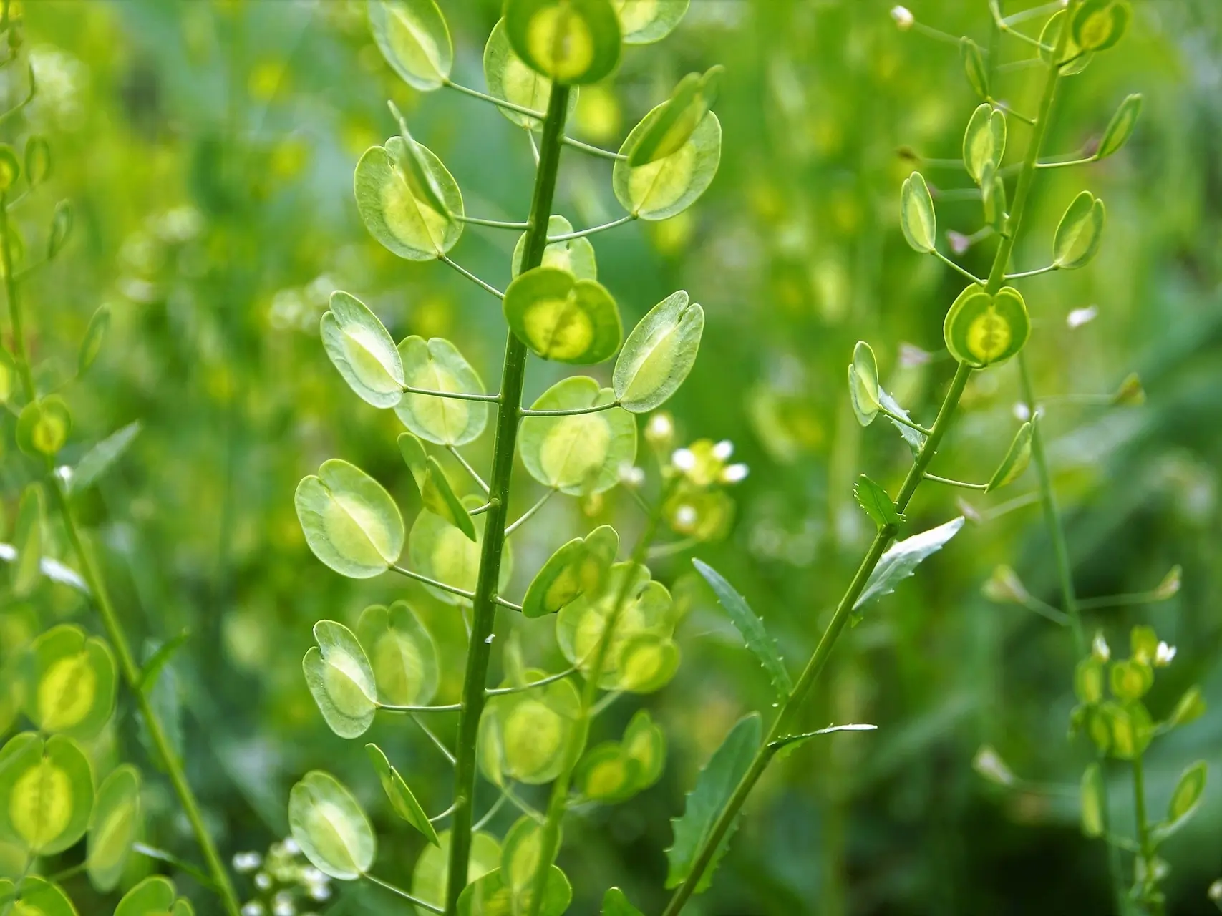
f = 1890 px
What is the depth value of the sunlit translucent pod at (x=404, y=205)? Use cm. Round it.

19

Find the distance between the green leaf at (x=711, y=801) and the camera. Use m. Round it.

0.21

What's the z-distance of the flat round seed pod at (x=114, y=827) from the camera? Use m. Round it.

0.21

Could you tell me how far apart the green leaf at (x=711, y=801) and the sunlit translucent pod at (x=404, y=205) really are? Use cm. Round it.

7

